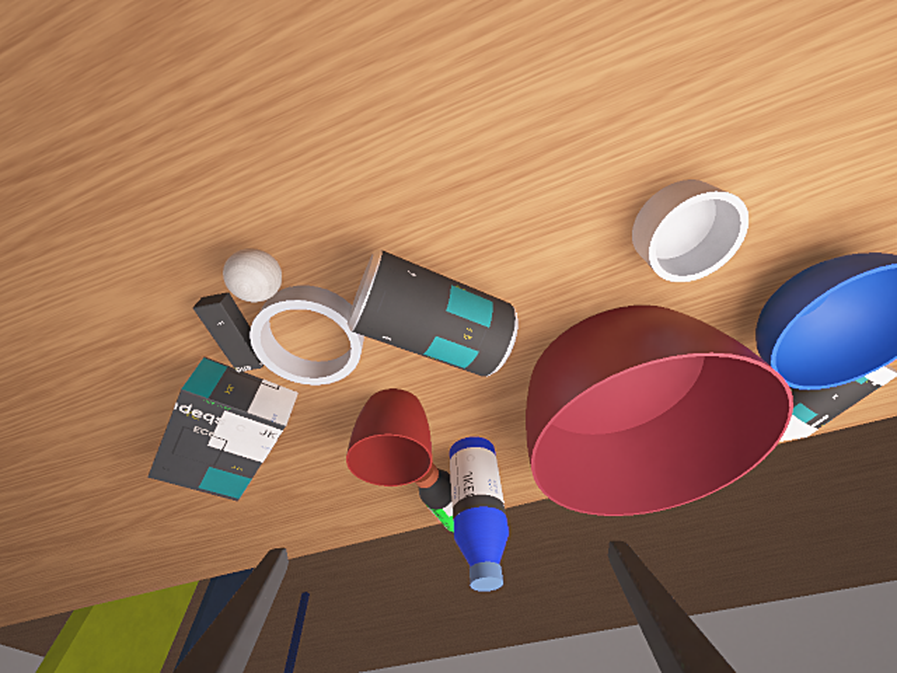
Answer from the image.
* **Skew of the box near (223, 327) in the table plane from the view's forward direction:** 7°
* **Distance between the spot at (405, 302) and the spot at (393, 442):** 0.21 m
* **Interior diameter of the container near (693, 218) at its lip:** 0.06 m
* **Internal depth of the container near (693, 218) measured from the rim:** 0.03 m
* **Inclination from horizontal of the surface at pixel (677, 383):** 0°
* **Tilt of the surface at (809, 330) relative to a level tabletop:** 37°
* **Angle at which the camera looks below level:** 53°
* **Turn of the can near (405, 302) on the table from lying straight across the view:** 26°
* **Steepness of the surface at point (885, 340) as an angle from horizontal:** 79°
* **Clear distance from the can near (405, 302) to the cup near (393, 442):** 0.07 m
